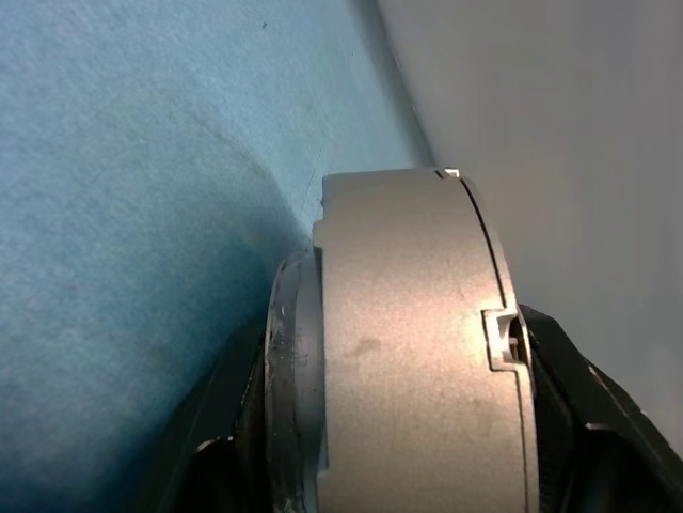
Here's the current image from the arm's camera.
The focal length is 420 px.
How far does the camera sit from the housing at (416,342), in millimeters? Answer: I'd say 64 mm.
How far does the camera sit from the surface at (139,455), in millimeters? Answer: I'd say 71 mm.
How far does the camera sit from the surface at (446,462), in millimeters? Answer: I'd say 60 mm.
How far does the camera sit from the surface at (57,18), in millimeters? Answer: I'd say 74 mm.
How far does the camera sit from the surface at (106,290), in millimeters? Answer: I'd say 72 mm.
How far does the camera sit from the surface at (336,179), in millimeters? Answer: I'd say 89 mm.
